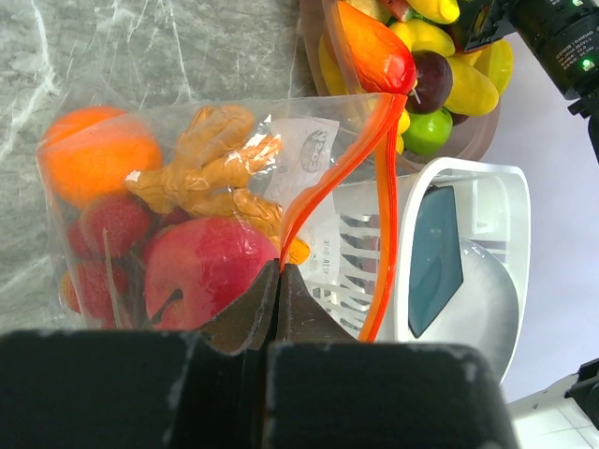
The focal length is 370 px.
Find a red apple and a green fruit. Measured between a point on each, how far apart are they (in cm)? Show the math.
Red apple: at (209, 259), depth ~ 19.6 cm
Green fruit: at (427, 135), depth ~ 52.0 cm
Offset in the image plane ~ 27.5 cm
Depth offset = 52.0 - 19.6 = 32.4 cm
Distance = sqrt(offset in the image plane**2 + depth offset**2) = sqrt(27.5**2 + 32.4**2) = 42.5 cm
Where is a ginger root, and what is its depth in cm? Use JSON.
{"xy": [204, 181], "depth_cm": 23.4}
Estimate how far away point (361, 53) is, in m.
0.347
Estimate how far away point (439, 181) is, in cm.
53.2
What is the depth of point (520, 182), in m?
0.549
